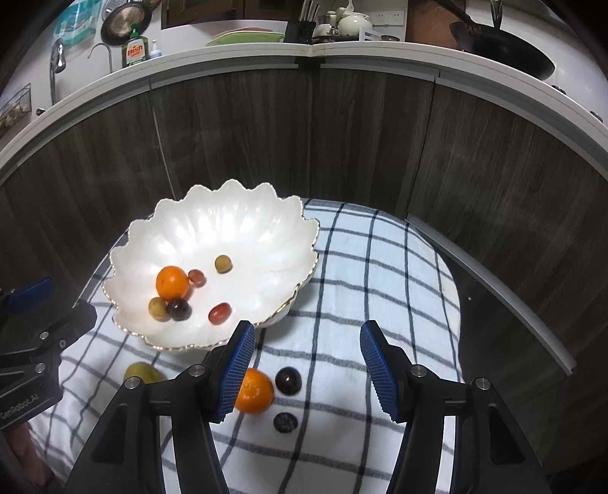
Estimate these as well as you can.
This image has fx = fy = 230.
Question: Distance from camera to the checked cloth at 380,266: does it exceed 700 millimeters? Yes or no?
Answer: No.

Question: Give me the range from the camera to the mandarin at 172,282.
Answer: Maybe 24.3 centimeters.

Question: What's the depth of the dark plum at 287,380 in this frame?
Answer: Depth: 19.3 centimeters.

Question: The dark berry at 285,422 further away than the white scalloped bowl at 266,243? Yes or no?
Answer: No.

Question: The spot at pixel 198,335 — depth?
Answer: I'd estimate 23.1 centimeters.

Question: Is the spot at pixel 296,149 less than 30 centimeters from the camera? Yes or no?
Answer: No.

